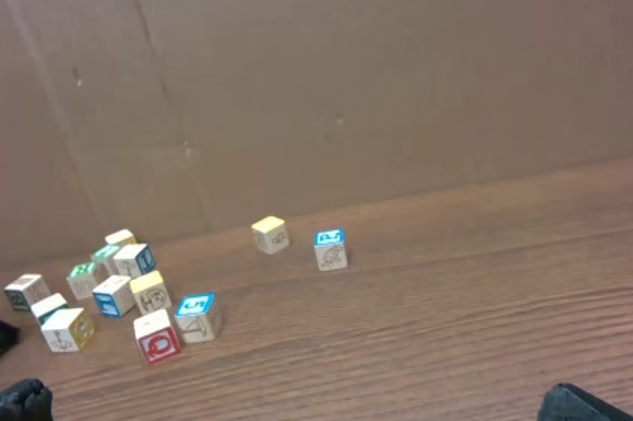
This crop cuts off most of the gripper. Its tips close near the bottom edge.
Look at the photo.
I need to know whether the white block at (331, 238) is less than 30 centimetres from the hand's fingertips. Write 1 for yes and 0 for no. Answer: 0
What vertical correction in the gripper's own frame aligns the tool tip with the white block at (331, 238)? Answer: down: 13.9 centimetres
